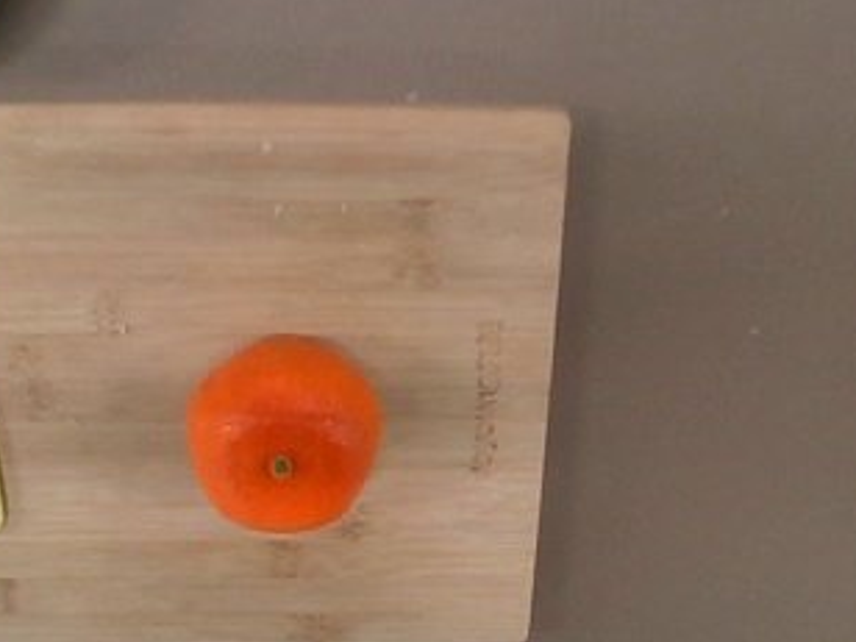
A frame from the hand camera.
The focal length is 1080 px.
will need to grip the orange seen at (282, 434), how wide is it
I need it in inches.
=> 2.9 inches wide.
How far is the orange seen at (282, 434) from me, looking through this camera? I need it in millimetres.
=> Roughly 392 millimetres.
